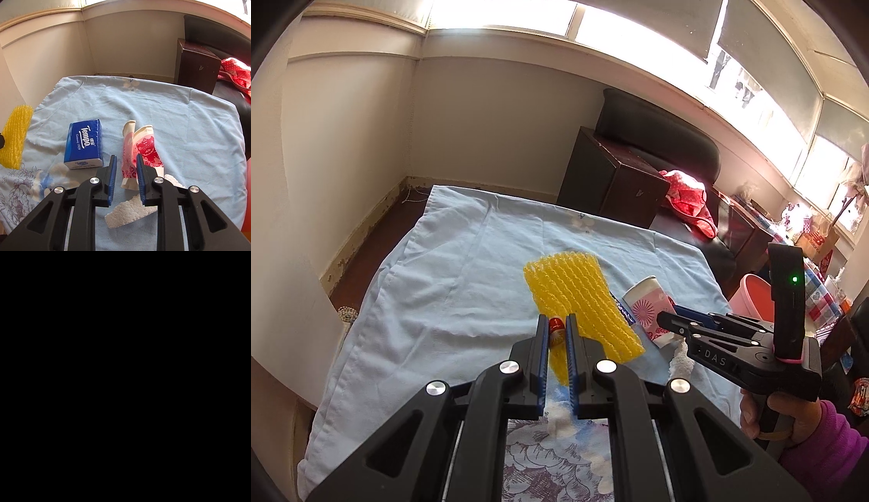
Say the depth of the spot at column 515, row 83. No need to be exact. Answer in a sentence. The spot at column 515, row 83 sits 93 cm from the camera.
Is it the dark wooden cabinet located at column 614, row 181 or the red cloth located at column 692, row 201 that's closer to the camera? Answer in a sentence. Of the dark wooden cabinet located at column 614, row 181 and the red cloth located at column 692, row 201, the one in front from the camera's view is the dark wooden cabinet.
What's the depth of the light blue cloth located at column 444, row 278 in this frame? No need to be exact. Answer in a sentence. The distance between the camera and the light blue cloth located at column 444, row 278 comes out to 24 cm.
In this image, is the spot at column 577, row 64 over 40 cm away from the camera? yes
Estimate the distance between the camera and the spot at column 405, row 110. No need to be exact. Answer in a sentence. The spot at column 405, row 110 is at a depth of 87 cm.
How much greater is the camera distance to the spot at column 500, row 126 than to the spot at column 593, row 229? No need to be exact. Answer in a sentence. From the viewpoint, the spot at column 500, row 126 is farther than the spot at column 593, row 229 by approximately 69 cm.
